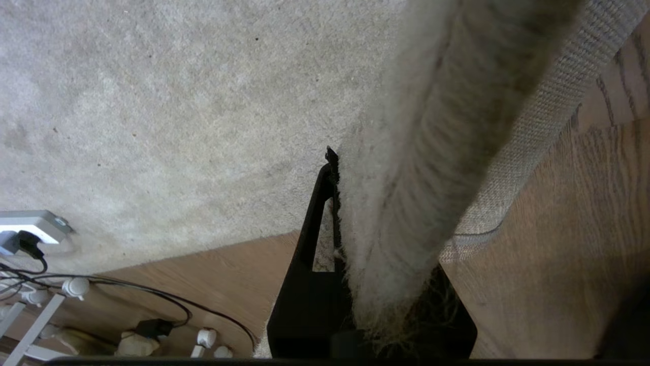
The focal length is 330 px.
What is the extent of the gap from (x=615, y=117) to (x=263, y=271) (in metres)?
0.473

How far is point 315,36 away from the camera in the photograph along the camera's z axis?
0.771 ft

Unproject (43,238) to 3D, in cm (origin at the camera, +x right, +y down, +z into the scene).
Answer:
(-44.6, 7.9, 51.6)

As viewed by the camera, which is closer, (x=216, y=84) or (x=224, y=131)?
(x=216, y=84)

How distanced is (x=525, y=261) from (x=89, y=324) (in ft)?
3.638

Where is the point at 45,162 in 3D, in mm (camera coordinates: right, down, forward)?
(-344, -32, 401)

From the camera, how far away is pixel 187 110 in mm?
303

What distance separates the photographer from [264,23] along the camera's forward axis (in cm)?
23.3

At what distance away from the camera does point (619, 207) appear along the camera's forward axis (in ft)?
1.055

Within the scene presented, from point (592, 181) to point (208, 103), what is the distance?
0.364 meters

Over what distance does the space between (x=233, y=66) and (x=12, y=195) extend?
0.458m

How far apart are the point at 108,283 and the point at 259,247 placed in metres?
0.436

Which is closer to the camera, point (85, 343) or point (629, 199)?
point (629, 199)

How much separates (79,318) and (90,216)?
0.617m

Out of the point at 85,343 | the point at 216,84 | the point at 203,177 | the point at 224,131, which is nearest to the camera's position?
the point at 216,84

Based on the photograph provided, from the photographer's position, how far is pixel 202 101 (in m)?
0.294

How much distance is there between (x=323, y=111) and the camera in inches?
11.12

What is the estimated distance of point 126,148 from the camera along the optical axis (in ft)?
1.173

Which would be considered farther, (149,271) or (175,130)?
(149,271)

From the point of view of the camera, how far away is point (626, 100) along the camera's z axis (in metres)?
0.238

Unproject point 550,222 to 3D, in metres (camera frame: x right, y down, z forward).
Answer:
(0.250, 0.037, 0.350)

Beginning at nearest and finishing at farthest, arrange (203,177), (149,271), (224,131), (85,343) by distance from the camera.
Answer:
(224,131) → (203,177) → (149,271) → (85,343)

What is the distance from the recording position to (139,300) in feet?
2.407
